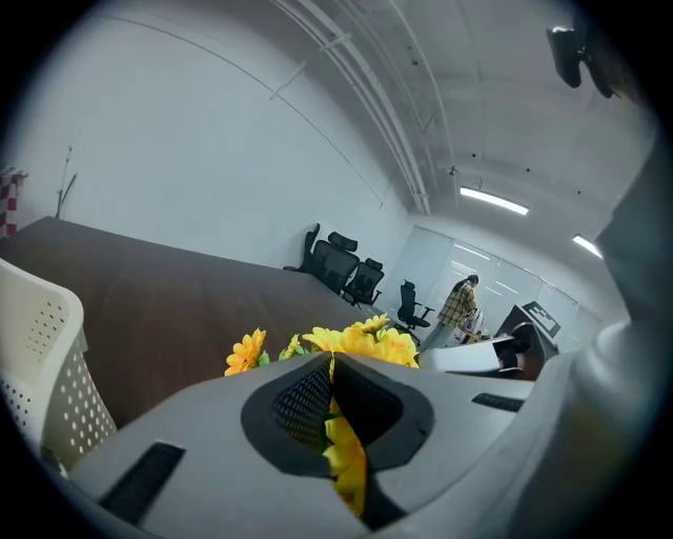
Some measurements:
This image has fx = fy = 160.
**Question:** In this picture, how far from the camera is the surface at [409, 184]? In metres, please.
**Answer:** 2.62 meters

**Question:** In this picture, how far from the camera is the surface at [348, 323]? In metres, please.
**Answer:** 0.54 meters

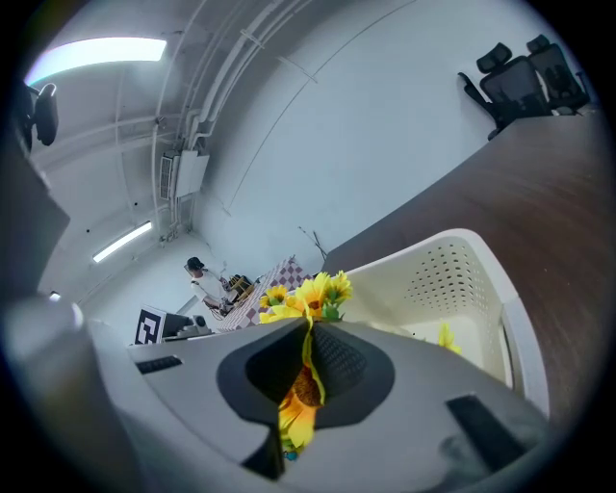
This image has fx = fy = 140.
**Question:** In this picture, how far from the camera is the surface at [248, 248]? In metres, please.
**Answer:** 2.90 meters

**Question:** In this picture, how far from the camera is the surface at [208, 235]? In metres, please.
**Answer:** 3.32 meters

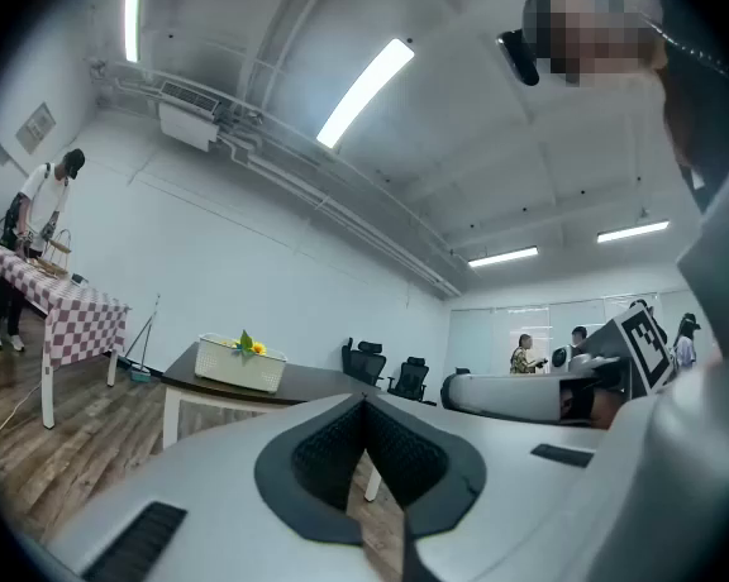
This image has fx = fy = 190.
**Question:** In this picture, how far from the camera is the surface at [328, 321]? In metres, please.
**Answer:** 2.81 meters

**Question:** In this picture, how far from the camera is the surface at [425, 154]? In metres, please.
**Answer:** 2.44 meters

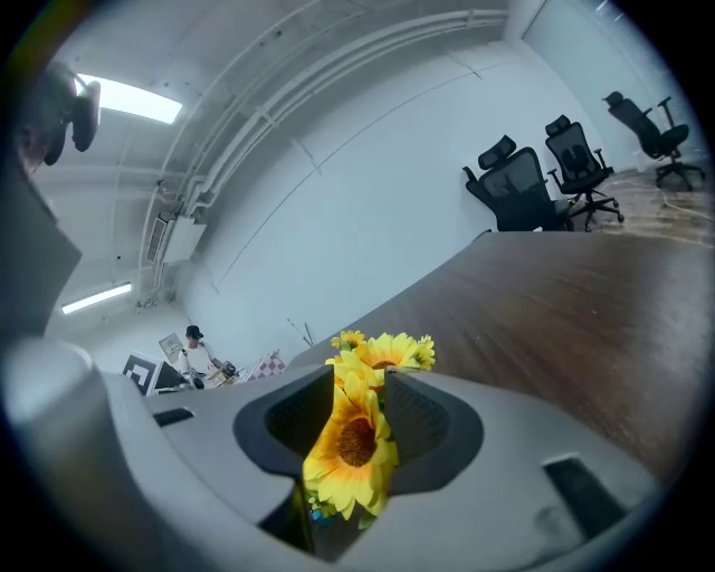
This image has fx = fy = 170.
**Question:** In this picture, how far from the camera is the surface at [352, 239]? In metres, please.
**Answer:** 1.81 meters

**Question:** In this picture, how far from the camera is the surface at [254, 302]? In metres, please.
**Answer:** 2.29 meters

